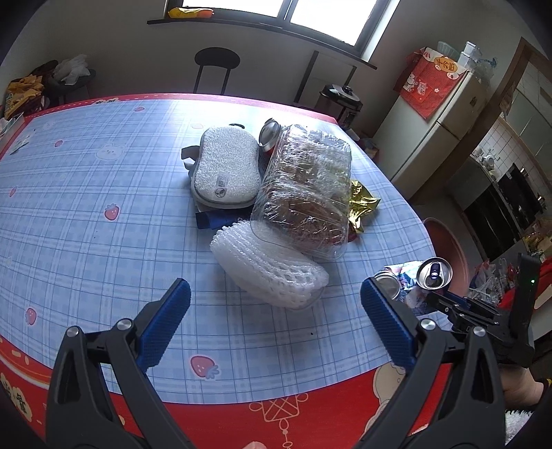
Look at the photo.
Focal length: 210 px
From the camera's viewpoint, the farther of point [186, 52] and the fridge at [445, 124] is the fridge at [445, 124].
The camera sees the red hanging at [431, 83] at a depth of 972mm.
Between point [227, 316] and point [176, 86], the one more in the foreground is point [227, 316].
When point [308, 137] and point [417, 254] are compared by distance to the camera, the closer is point [308, 137].
